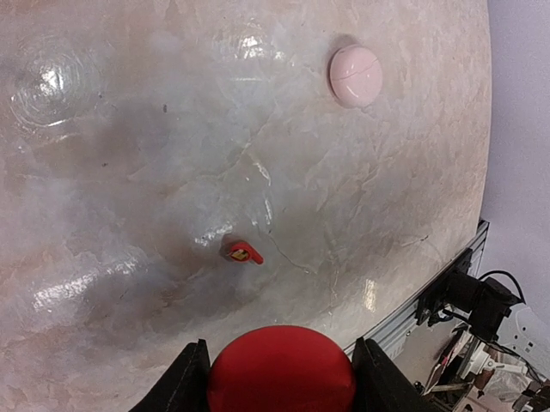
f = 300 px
Question: What distance is the point at x=177, y=196 from the camera at? (Unit: centimetres) No need to be exact.
Answer: 17 cm

Question: The point at x=229, y=185 or the point at x=170, y=166, which one's closer?
Answer: the point at x=170, y=166

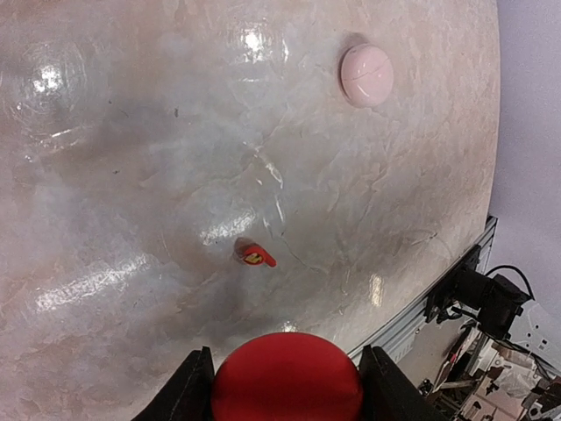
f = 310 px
Question: What distance is the point at x=259, y=296 from the camera at? (Unit: centimetres) No need to be exact.
Answer: 23 cm

Question: The point at x=185, y=230 or the point at x=162, y=114, which one's closer?
Answer: the point at x=162, y=114

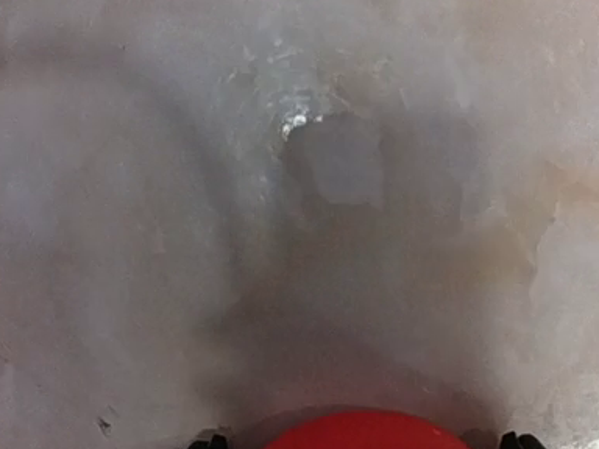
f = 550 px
Question: What distance is the point at x=28, y=84 from the camera at? (Unit: centimetres) No need to be exact.
Answer: 10 cm

